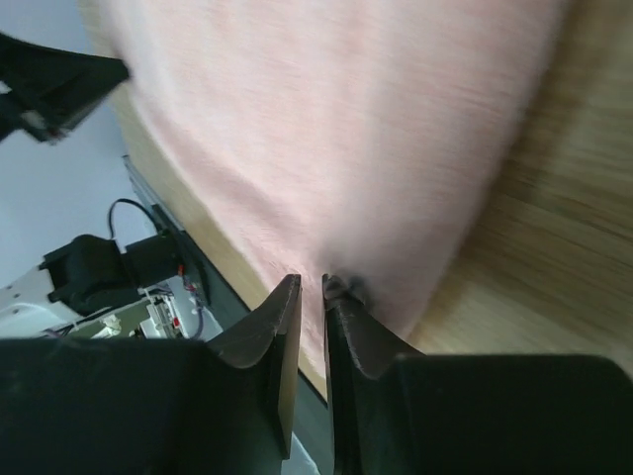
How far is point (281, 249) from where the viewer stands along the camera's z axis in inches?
8.04

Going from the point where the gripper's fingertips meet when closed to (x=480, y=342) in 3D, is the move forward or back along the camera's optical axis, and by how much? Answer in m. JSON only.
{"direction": "back", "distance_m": 0.019}

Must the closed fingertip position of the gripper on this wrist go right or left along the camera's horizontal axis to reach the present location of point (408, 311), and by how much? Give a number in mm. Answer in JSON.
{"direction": "right", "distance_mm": 38}

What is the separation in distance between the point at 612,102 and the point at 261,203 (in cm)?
16.0

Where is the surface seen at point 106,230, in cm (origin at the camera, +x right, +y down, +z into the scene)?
(-42.5, -1.4, 77.2)

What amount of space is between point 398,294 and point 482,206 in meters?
0.049

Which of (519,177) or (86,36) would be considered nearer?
(519,177)

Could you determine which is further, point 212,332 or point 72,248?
point 212,332

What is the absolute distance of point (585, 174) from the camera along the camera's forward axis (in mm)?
85

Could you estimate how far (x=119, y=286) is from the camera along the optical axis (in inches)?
18.14

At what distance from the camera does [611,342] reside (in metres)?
0.093

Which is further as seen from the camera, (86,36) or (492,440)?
(86,36)

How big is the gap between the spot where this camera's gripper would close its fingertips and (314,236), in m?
0.031

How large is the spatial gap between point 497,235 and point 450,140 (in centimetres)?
3.0

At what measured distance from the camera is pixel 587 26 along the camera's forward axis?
0.076m

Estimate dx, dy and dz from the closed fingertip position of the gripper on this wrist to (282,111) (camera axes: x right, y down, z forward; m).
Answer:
(-0.012, -0.071, 0.014)

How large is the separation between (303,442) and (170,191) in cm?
32.8

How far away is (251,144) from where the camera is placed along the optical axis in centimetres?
19.6

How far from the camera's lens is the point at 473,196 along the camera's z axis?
0.361ft

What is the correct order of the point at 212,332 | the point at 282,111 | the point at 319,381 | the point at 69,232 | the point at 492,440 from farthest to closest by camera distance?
the point at 69,232 > the point at 212,332 > the point at 319,381 > the point at 282,111 > the point at 492,440

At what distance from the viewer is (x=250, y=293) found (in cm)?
34.6

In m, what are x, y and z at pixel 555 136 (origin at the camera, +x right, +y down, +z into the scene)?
(0.054, -0.023, 0.088)

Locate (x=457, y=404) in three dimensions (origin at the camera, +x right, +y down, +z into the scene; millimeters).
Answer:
(11, 13, 31)

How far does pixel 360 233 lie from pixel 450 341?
52 mm

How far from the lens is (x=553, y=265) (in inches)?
3.89

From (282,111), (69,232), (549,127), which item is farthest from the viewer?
(69,232)

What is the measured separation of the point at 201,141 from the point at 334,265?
0.145 m
